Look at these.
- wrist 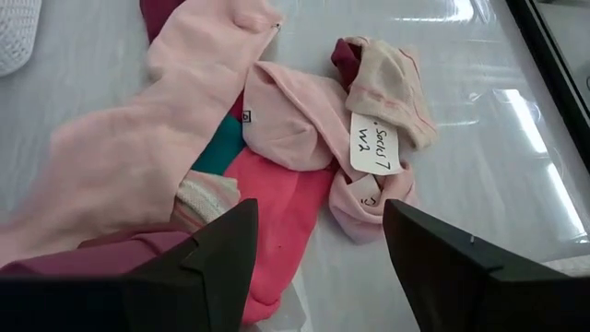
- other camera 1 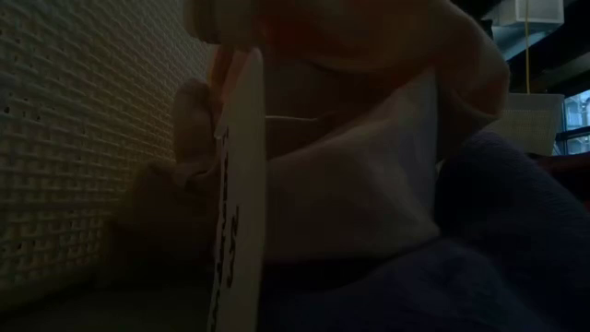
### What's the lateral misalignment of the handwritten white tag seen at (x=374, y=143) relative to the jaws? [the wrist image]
42 mm to the right or so.

